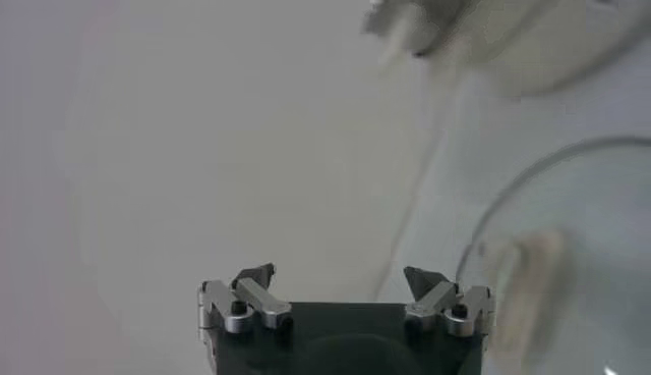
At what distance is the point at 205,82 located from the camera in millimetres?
545

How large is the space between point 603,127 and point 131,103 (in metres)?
0.606

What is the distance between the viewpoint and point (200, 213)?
56.6 centimetres

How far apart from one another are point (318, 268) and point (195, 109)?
342mm

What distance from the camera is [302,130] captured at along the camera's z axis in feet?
1.890

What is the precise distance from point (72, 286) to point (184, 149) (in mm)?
292

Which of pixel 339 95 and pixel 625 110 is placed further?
pixel 339 95

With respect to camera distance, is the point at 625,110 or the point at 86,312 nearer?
the point at 625,110

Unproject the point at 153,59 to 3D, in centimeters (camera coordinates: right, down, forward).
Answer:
(-27.5, -21.2, 53.1)

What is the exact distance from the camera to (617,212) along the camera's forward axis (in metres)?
0.248

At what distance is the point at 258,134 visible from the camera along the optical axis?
56.7 centimetres

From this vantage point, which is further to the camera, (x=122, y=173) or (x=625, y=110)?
(x=122, y=173)

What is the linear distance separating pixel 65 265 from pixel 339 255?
0.454 meters

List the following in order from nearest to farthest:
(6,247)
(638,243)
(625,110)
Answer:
(638,243), (625,110), (6,247)

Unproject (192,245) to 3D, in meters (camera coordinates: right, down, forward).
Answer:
(-0.226, 0.088, 0.569)

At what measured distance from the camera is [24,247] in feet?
1.749

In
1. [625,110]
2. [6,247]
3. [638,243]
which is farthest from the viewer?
[6,247]

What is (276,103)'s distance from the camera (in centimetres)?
56.6

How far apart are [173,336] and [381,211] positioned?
1.389ft

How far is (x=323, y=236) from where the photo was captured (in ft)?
1.961

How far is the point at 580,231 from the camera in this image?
0.271 m

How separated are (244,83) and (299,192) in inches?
7.99

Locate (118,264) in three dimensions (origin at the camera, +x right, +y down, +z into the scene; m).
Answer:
(-0.345, 0.118, 0.554)
